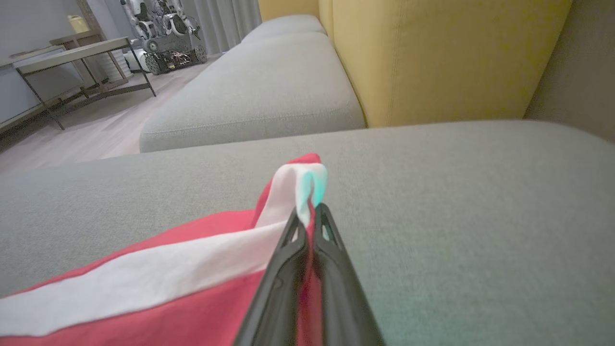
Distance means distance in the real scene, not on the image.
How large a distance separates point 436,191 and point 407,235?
6.6 centimetres

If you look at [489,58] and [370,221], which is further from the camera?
[489,58]

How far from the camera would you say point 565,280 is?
0.492 feet

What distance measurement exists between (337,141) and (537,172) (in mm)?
223

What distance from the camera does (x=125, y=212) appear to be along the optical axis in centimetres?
25.4

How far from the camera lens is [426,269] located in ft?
0.55

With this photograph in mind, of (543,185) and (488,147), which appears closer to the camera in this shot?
(543,185)

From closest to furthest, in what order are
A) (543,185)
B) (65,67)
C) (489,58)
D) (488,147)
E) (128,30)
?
(543,185), (488,147), (489,58), (65,67), (128,30)

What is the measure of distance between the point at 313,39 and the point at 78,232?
1173mm

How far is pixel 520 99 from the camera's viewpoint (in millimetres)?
442

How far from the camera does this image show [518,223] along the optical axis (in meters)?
0.19

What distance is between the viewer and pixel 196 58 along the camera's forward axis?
9.459 feet

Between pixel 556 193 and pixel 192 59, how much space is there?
3539 mm

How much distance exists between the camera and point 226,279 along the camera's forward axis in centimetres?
15.0

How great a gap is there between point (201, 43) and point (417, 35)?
3453 mm

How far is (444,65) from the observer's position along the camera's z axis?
1.316 feet

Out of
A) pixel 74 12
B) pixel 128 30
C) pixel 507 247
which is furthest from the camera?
pixel 128 30

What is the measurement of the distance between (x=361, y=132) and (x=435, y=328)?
0.27 metres

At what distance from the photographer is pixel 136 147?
129.6 centimetres

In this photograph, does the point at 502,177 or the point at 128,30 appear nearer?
the point at 502,177

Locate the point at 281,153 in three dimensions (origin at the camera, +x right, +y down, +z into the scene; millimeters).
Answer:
(-36, -52, 318)

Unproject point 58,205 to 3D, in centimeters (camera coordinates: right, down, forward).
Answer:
(-31.8, 1.7, 28.8)

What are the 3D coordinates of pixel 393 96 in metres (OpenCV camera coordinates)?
(0.167, -0.188, 0.460)
